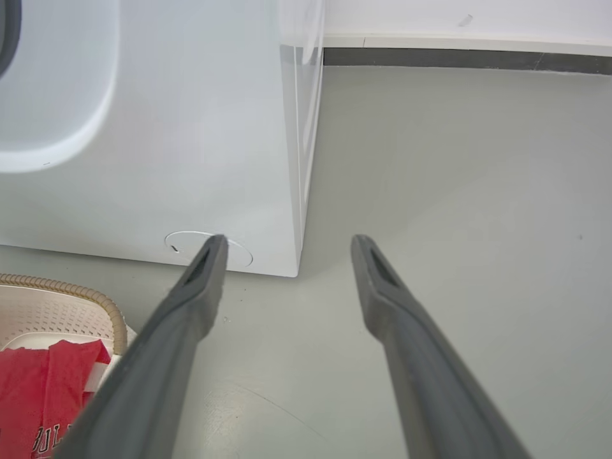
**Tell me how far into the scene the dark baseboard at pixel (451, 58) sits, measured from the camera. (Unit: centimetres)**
73.1 centimetres

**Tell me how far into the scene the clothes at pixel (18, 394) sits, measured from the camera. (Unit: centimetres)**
29.9 centimetres

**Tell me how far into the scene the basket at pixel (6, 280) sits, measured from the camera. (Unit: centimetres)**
30.9 centimetres

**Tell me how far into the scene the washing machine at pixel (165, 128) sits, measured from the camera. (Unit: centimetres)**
22.5 centimetres

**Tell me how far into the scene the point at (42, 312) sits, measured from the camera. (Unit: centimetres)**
37.4 centimetres

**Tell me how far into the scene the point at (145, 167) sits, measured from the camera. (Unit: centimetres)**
26.6 centimetres

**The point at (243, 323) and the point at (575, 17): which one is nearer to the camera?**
The point at (243, 323)

